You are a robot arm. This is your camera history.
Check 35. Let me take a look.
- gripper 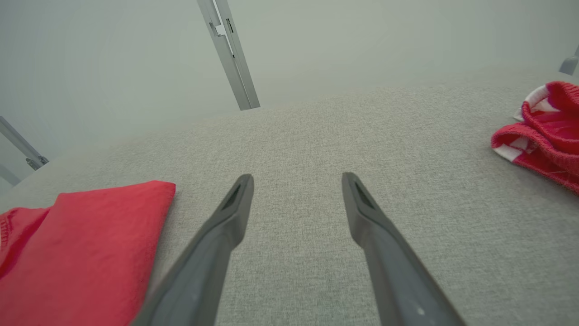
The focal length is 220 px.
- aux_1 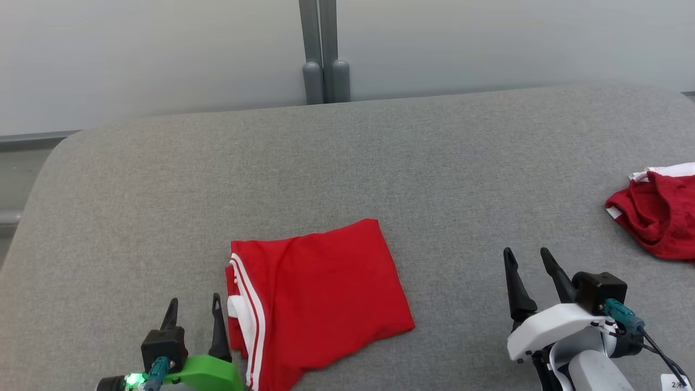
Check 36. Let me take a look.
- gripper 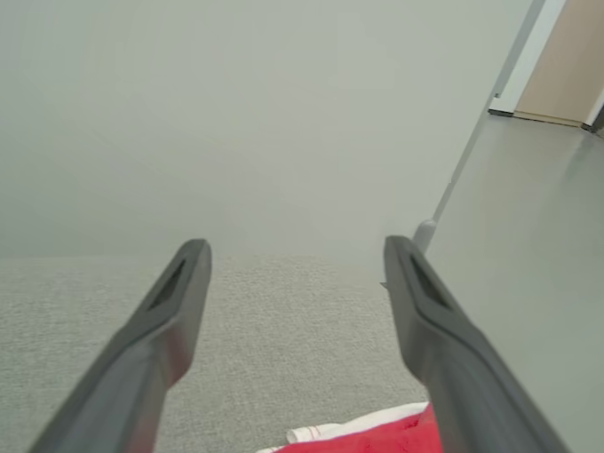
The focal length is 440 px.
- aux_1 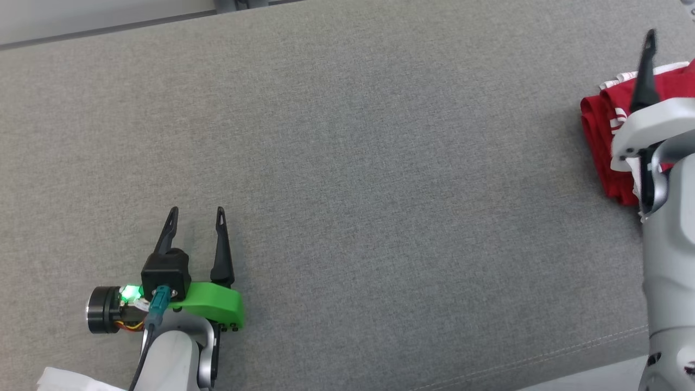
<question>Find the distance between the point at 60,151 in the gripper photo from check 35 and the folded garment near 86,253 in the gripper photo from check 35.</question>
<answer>1.111 m</answer>
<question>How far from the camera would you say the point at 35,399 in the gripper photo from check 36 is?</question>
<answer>0.234 m</answer>
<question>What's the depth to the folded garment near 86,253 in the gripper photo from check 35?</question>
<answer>0.173 m</answer>
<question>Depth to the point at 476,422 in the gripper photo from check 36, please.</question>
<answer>0.067 m</answer>
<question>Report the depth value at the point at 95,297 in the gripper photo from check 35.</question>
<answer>0.151 m</answer>
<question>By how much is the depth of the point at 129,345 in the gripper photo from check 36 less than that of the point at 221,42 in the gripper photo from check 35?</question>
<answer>0.559 m</answer>
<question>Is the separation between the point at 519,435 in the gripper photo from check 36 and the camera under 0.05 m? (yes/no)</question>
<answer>no</answer>
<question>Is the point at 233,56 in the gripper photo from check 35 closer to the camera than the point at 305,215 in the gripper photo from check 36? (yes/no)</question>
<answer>yes</answer>
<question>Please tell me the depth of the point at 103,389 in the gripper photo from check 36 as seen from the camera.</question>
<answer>0.066 m</answer>
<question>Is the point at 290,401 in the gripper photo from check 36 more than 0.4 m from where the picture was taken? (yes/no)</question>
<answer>no</answer>
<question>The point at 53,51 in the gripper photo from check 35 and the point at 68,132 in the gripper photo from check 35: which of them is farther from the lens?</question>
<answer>the point at 68,132 in the gripper photo from check 35</answer>
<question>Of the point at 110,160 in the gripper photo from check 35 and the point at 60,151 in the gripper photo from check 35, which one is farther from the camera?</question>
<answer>the point at 60,151 in the gripper photo from check 35</answer>
